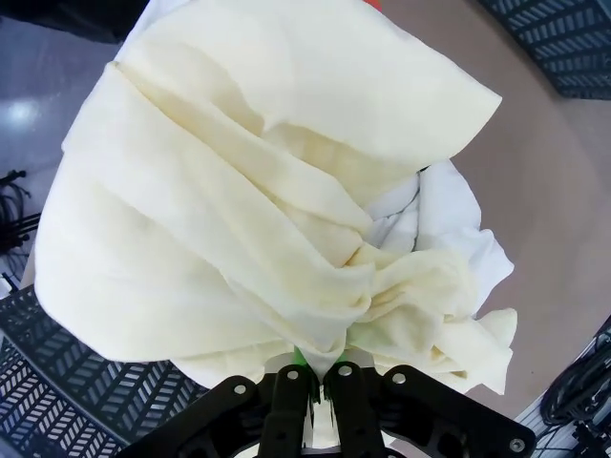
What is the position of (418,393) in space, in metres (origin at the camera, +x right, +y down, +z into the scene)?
(0.033, 0.048, 0.089)

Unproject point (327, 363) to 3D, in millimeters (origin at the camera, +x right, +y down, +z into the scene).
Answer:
(9, 48, 120)

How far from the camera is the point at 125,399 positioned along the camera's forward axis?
0.784 ft

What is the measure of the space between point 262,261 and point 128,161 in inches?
2.34

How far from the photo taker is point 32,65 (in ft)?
3.372

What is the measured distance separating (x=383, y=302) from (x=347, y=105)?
0.252 feet

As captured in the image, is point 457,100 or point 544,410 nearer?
point 457,100

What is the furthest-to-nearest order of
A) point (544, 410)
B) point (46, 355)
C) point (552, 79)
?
1. point (544, 410)
2. point (552, 79)
3. point (46, 355)

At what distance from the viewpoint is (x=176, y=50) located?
107 millimetres

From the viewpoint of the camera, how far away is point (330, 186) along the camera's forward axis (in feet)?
0.413

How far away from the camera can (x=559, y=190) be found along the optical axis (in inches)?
10.67

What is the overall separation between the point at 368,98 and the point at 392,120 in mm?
12

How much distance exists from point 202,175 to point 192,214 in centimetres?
1.4

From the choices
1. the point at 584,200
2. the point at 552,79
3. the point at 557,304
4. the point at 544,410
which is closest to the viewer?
the point at 552,79

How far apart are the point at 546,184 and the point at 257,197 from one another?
291 millimetres

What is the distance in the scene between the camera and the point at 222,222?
0.378 feet

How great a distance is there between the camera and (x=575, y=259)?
0.289 meters

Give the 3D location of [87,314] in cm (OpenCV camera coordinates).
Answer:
(-10.4, 4.1, 14.1)

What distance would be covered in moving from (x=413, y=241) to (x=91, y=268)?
15.2 cm

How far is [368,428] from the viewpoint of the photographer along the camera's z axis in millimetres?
76

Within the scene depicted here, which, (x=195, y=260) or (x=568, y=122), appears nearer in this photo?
(x=195, y=260)

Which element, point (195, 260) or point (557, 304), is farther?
point (557, 304)

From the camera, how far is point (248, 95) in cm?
11.5
